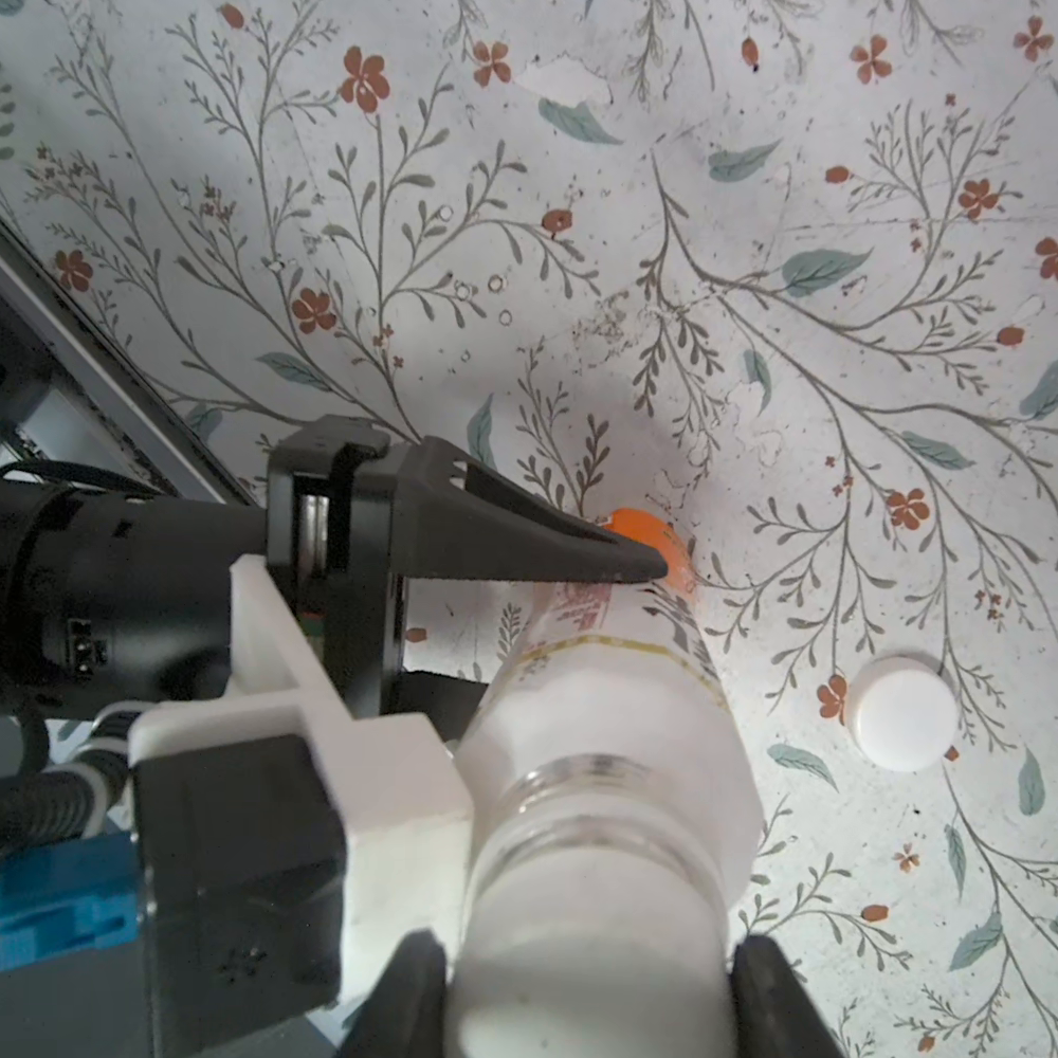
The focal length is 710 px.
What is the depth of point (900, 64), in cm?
24.6
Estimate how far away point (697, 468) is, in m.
0.27
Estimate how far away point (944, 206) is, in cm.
25.2
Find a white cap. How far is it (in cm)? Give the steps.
Location: (898, 698)
Endpoints: (859, 673), (942, 755)
Apparent size = √((942 - 859)² + (755 - 673)²) = 117 px
True size ≈ 4.3 cm
Distance = focal length × true size / apparent size = 710 × 4.3 / 117 = 26.1 cm
